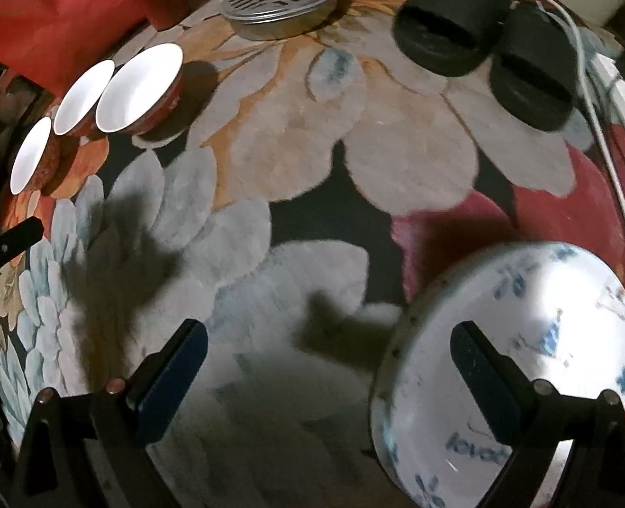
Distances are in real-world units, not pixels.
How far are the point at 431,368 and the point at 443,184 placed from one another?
0.431ft

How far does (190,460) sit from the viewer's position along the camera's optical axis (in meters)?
0.190

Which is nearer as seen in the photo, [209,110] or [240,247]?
[240,247]

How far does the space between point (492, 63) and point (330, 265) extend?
0.801 ft

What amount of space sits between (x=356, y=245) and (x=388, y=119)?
0.356 ft

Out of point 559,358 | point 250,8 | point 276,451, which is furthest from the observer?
point 250,8

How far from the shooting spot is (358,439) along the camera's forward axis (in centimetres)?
17.7

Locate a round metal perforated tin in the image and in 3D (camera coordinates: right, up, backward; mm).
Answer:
(279, 2), at (-38, 256, -214)

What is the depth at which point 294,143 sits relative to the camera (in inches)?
8.69

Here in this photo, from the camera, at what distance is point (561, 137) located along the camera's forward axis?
0.610 ft

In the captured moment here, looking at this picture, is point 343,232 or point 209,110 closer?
point 343,232

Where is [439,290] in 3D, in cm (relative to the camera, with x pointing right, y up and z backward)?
(6.8, -2.0, -14.4)

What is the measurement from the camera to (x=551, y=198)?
0.181m

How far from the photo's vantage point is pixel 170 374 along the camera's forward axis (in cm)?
8.0

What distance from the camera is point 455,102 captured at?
207 millimetres

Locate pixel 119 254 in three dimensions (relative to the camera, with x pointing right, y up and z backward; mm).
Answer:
(-183, -2, -232)

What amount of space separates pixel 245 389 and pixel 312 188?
0.517ft

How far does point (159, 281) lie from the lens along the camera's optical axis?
220 millimetres
